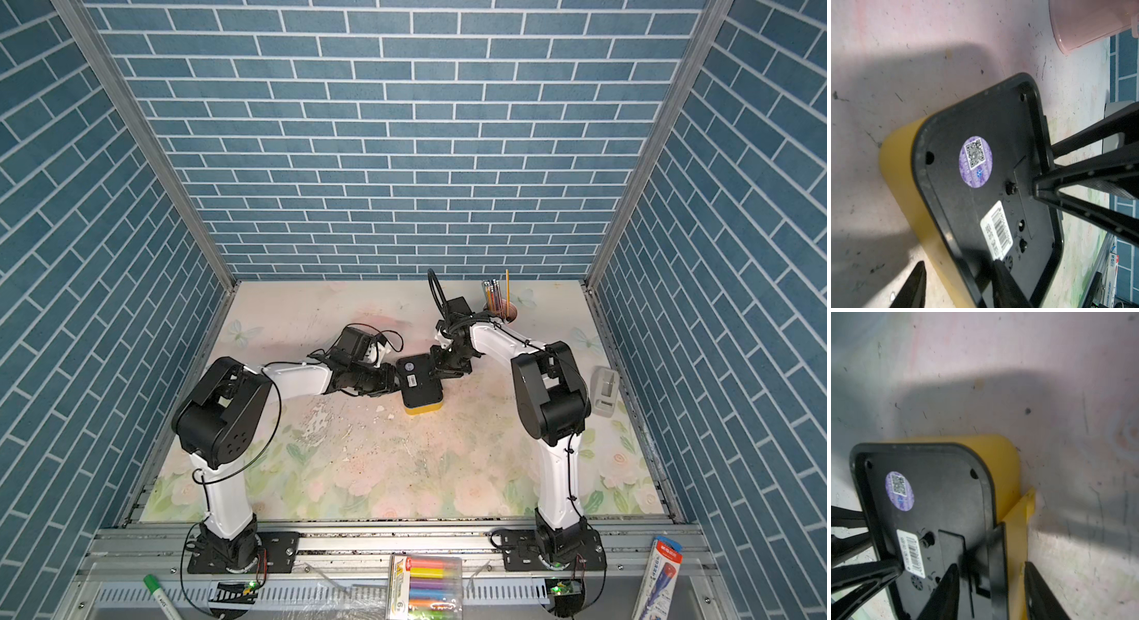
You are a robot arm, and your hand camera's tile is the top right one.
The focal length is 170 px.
- Is the barcode label at x=999, y=234 leftwards compared to the claw?
1. Yes
2. No
- 2
- Which direction and how far sideways to align the fingertips with the round purple sticker at x=975, y=161?
- 0.8 cm right.
- How much further along its pointing direction must the tool tip go to reach the level of the barcode label at x=999, y=234?
- 0.7 cm.
- In the gripper frame, what's the up/down move from the current aim to the round purple sticker at x=975, y=161?
1. 5.1 cm up
2. 5.1 cm down
- 1
- How much farther forward along the approach axis is the round purple sticker at x=975, y=161 than the fingertips?
- 1.3 cm.
